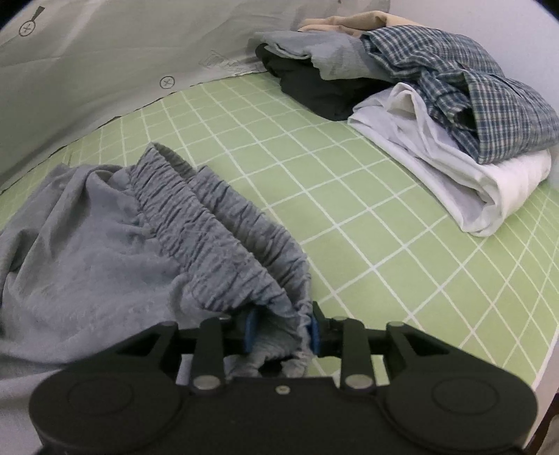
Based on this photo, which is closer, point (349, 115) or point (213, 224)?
point (213, 224)

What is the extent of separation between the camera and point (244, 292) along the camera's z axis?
124mm

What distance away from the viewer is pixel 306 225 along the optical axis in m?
0.203

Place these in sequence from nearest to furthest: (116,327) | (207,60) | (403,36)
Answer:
(116,327) < (403,36) < (207,60)

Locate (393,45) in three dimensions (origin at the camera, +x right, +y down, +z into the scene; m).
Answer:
(0.117, -0.210, 0.209)

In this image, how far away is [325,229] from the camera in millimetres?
203

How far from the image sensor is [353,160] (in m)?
0.255

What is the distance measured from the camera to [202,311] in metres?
0.131

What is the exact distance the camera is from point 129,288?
145 mm

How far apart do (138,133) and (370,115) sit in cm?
30.0

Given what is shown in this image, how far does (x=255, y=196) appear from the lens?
0.221 metres

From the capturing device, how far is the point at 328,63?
0.235 m

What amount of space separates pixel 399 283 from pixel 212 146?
0.228m

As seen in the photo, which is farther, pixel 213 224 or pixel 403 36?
pixel 403 36

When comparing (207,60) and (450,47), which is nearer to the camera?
(450,47)

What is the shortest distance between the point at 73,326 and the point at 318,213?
0.203 metres

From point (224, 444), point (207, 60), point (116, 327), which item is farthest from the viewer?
point (207, 60)

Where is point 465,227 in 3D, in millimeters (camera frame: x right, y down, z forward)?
(169, -11, 204)

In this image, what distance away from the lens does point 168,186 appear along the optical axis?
0.542ft

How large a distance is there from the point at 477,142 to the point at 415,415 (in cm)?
23.2

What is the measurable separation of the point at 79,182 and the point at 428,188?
33.4cm

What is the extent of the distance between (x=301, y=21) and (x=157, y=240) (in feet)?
1.696

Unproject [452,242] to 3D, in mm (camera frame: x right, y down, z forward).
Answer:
(148, 3, 200)
